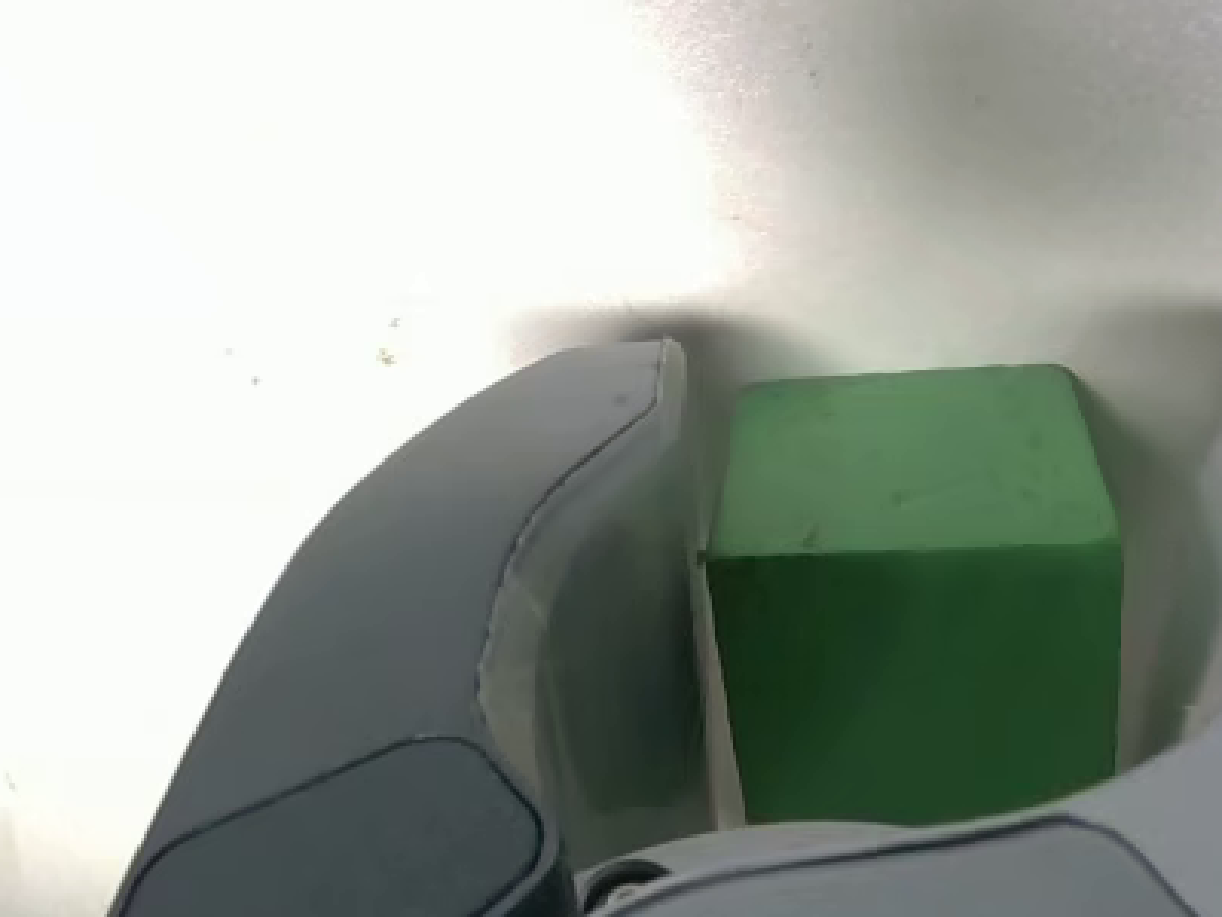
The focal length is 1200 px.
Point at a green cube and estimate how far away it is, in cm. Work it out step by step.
Pixel: (914, 554)
Edge pixels: (715, 612), (1120, 584)
Apparent size = √((1120 - 715)² + (612 - 584)²) = 406 px
Actual size ≈ 3.9 cm
Depth = focal length × actual size / apparent size = 1200 × 3.9 / 406 = 11.5 cm
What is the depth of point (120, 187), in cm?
15.2
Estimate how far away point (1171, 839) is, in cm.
6.1
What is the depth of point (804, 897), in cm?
6.0
